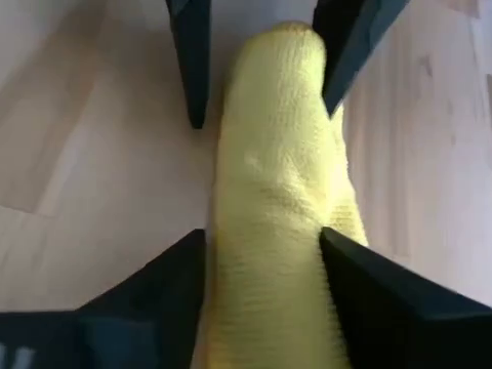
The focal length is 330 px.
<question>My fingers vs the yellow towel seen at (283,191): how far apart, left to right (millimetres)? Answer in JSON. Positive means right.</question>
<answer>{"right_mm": 5}</answer>
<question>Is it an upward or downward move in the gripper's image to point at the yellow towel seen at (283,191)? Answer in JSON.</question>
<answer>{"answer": "up"}</answer>
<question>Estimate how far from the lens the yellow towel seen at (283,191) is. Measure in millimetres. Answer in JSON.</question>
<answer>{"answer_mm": 95}</answer>
